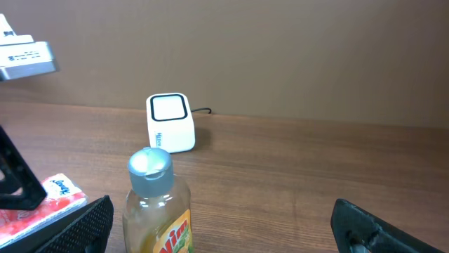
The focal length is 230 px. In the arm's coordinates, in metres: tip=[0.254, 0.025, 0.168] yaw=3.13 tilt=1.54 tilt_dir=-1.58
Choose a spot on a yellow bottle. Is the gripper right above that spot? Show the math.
Yellow bottle: pixel (156, 211)
Spot straight below the gripper: below the picture
Gap right in the picture ~ -0.046 m
Gap up in the picture ~ 0.048 m
Picture right, in the arm's axes = (cos(yaw), sin(yaw)) = (cos(3.13), sin(3.13)) = (-1.000, 0.012)
Picture up, in the arm's axes = (-sin(yaw), cos(yaw)) = (-0.012, -1.000)
Move = gap right * picture right + gap up * picture up = -0.046 * (-1.000, 0.012) + 0.048 * (-0.012, -1.000) = (0.045, -0.049) m
New position = tip + move = (0.254, 0.025) + (0.045, -0.049) = (0.299, -0.024) m
Distance to move = sqrt(0.045**2 + (-0.049)**2) = 0.067 m
Lined up (within 0.02 m)? 0.067 >= 0.02, so no
